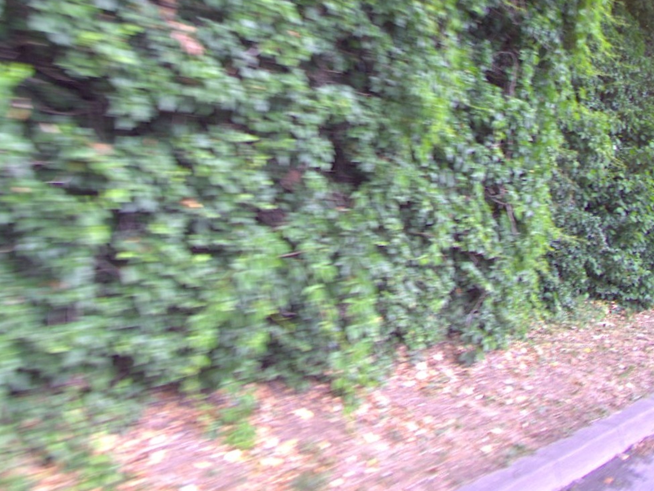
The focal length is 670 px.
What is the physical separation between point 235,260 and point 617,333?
5924 millimetres

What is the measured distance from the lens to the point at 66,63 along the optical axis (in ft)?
8.14

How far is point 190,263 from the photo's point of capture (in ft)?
11.0

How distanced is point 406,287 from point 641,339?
3.95 meters

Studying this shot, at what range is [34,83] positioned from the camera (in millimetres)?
2923

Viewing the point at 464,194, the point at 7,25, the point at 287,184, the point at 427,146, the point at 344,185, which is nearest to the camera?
the point at 7,25

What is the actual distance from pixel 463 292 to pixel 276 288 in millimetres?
2839

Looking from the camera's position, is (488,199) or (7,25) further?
(488,199)

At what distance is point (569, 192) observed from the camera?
342 inches

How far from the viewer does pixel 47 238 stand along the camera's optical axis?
2584 millimetres

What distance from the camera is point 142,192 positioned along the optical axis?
3080 millimetres

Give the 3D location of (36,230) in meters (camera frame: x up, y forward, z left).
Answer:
(0.06, 2.55, 1.17)

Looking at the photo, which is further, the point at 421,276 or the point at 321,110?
the point at 421,276

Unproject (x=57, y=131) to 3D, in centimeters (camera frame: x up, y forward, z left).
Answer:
(47, 268, 114)

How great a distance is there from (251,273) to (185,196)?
0.51m

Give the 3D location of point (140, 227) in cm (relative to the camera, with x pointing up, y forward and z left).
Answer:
(8, 298, 85)

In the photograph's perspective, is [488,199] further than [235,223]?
Yes

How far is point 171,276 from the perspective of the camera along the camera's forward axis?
3.09 metres

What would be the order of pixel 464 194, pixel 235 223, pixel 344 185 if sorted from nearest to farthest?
pixel 235 223, pixel 344 185, pixel 464 194

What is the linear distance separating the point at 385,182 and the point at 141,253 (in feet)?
6.40

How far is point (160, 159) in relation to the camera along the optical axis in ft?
10.1

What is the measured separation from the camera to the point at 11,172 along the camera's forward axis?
2718 millimetres

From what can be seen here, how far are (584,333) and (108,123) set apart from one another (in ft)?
21.0
